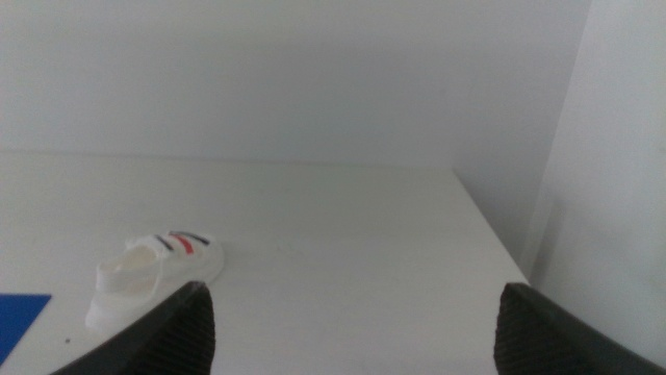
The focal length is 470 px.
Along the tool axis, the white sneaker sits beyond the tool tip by 22.9 centimetres.
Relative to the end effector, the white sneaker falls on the left.
